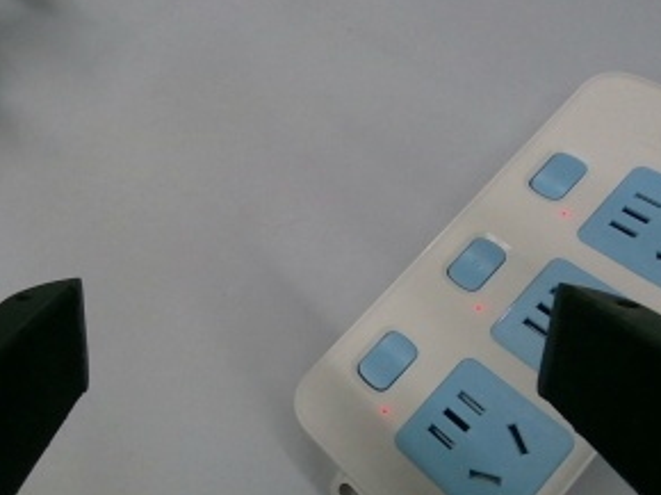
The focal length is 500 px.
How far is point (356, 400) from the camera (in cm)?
14.6
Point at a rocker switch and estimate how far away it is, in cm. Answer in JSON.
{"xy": [388, 359], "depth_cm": 14.8}
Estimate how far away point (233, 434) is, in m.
0.181
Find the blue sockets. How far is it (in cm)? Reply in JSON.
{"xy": [484, 439], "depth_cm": 13.2}
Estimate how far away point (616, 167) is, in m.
0.156
